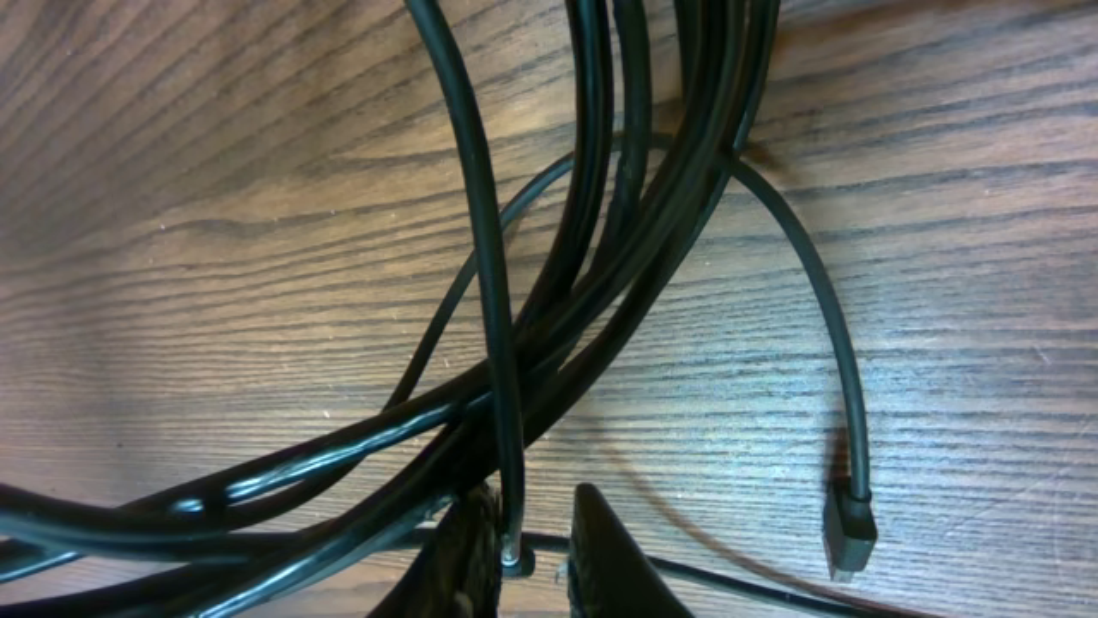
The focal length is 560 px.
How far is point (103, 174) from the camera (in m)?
0.20
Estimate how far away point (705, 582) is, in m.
0.17
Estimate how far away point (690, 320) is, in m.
0.14
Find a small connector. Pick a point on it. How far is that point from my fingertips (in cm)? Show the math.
Where the fingertips would meet: at (542, 511), depth: about 9.5 cm
Small connector: at (848, 514), depth: about 13.9 cm
Ahead = object depth - fingertip depth = 13.9 - 9.5 = 4.4 cm
Right of the fingertips: about 7.7 cm
Down from the fingertips: about 1.7 cm
Straight-line distance = sqrt(ahead^2 + right^2 + down^2) = sqrt(4.4^2 + 7.7^2 + 1.7^2) = 9.0 cm
